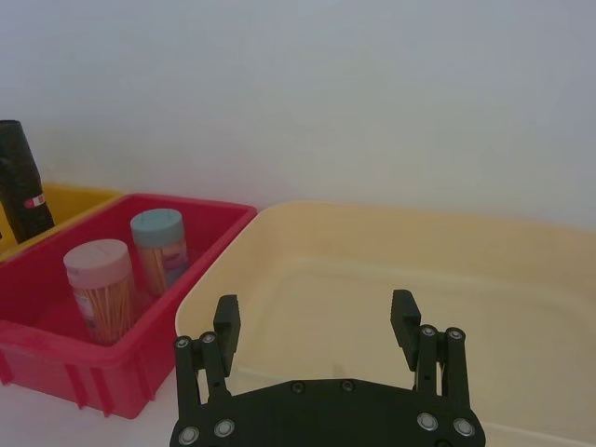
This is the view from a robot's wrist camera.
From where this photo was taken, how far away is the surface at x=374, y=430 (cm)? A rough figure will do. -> 10 centimeters.
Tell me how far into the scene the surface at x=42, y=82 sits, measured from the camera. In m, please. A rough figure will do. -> 0.45 meters.
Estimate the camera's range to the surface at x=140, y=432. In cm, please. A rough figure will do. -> 26 centimeters.
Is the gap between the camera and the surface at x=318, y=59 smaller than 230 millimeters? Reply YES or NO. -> NO.
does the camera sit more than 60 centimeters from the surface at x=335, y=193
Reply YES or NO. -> NO.
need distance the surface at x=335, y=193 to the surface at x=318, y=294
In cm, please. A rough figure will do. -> 12 centimeters.
